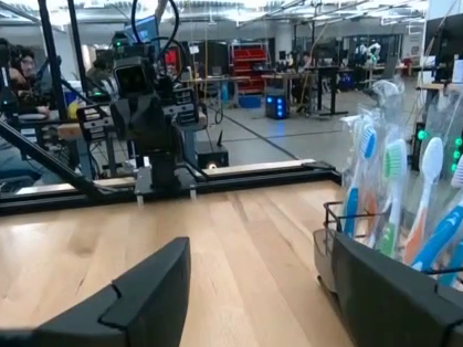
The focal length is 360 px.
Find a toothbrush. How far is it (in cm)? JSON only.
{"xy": [431, 163], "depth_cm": 27.2}
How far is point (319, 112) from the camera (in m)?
5.453
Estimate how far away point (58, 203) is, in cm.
70.8
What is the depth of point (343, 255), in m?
0.100
